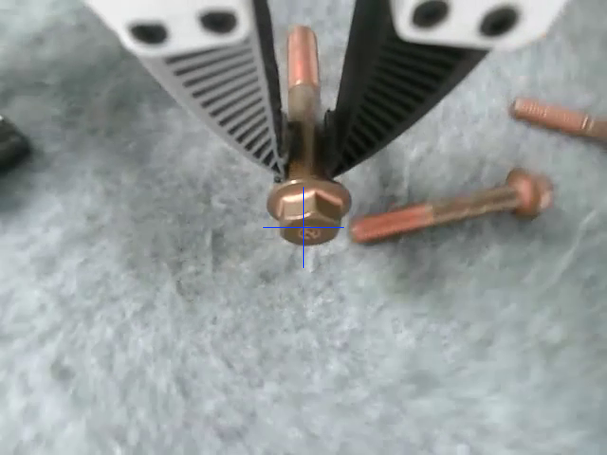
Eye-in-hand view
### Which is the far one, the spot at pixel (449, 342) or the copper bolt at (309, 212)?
spot at pixel (449, 342)

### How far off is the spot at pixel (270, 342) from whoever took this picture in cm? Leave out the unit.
15.0

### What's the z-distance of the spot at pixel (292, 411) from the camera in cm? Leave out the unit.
14.4

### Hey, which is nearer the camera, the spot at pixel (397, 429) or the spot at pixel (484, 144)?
spot at pixel (397, 429)

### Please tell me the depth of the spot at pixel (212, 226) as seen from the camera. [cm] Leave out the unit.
16.2

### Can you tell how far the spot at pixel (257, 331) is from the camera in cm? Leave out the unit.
15.1

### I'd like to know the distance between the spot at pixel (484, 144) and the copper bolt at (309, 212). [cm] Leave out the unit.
10.5

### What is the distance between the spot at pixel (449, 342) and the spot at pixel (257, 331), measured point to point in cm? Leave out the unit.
6.8

